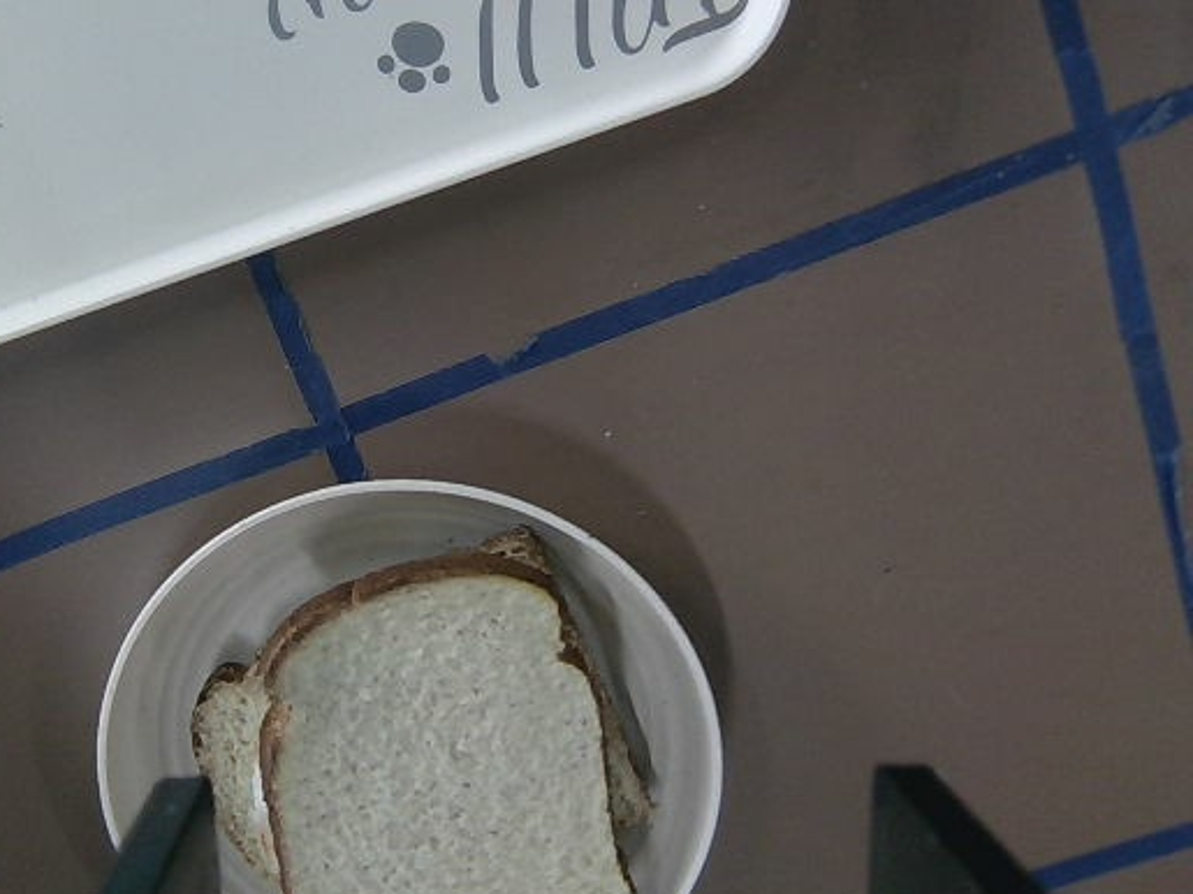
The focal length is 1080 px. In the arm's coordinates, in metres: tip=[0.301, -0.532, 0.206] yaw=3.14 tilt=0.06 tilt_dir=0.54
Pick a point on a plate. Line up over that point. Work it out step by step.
Plate: at (223, 603)
Spot straight below the gripper: (523, 520)
Gap right in the image ≈ -0.096 m
Gap up in the image ≈ -0.029 m
Image right, in the arm's axes = (cos(yaw), sin(yaw)) = (cos(3.14), sin(3.14)) = (-1.000, 0.002)
Image up, in the arm's axes = (-sin(yaw), cos(yaw)) = (-0.002, -1.000)
Move = gap right × image right + gap up × image up = -0.096 × (-1.000, 0.002) + (-0.029) × (-0.002, -1.000) = (0.096, 0.029) m
Target = tip + move = (0.301, -0.532) + (0.096, 0.029) = (0.397, -0.503) m
Length of the move = √(0.096² + 0.029²) = 0.100 m
Lined up already (within 0.02 m)? 0.100 ≥ 0.02, so no
